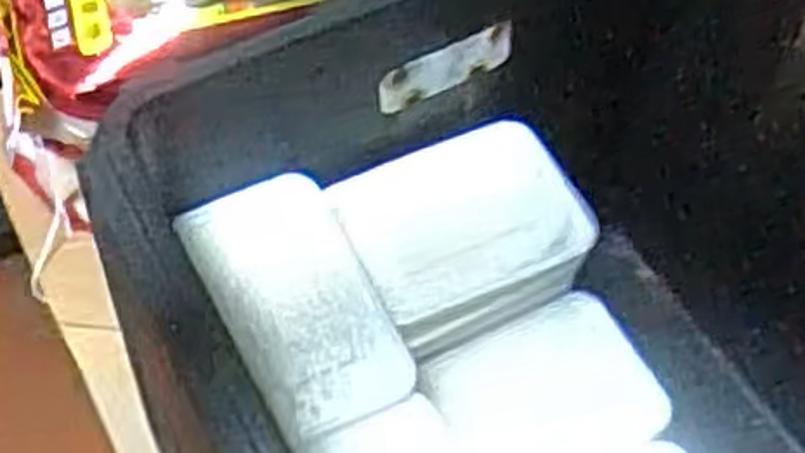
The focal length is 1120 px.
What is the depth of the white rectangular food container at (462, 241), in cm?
76.4
